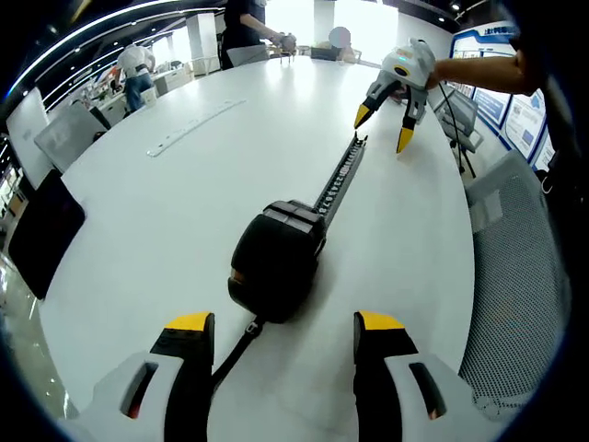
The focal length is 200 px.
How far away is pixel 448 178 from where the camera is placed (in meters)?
0.288

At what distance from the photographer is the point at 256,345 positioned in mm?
141

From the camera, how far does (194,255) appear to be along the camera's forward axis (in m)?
0.190

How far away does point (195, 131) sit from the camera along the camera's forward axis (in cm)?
36.1

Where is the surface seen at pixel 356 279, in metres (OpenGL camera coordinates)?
(0.065, -0.056, -0.178)

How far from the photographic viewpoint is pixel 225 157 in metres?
0.293

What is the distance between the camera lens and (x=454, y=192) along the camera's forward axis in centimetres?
26.3

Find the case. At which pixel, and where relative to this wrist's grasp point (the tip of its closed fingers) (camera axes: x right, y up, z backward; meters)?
(276,258), offset (-0.011, 0.039, 0.013)

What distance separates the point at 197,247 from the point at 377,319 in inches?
7.36

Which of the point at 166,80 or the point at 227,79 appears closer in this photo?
the point at 227,79

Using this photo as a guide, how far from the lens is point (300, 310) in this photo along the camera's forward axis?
161 millimetres

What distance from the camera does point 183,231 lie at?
20.8cm

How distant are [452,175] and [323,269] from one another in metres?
0.362

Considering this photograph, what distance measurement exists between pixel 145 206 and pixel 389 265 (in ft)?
1.097

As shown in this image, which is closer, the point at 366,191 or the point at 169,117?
the point at 366,191

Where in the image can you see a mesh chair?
[514,268]

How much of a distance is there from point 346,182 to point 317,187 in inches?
1.56

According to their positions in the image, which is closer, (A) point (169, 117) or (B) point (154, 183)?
(B) point (154, 183)

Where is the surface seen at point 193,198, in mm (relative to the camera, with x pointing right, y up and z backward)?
(-132, 33, -239)
